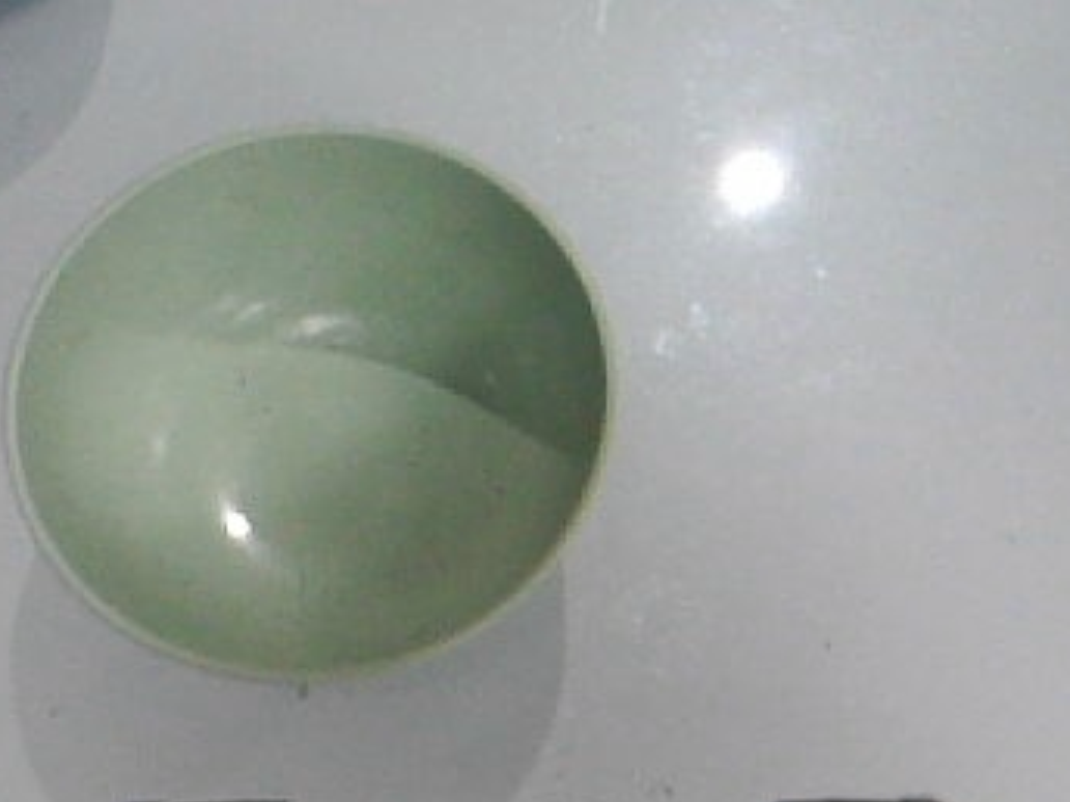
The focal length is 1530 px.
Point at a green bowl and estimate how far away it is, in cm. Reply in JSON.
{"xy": [309, 390], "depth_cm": 39.5}
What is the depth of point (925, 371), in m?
0.400
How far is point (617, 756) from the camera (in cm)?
36.9
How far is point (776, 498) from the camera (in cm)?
38.9
